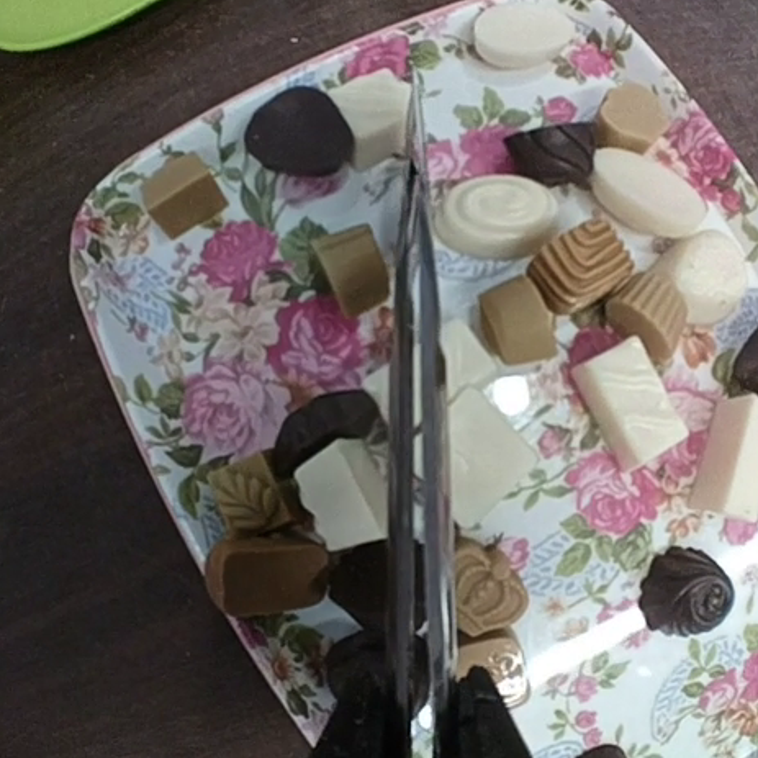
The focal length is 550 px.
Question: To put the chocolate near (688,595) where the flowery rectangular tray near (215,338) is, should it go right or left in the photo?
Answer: Left

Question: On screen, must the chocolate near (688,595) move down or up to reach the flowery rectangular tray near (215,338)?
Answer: Up

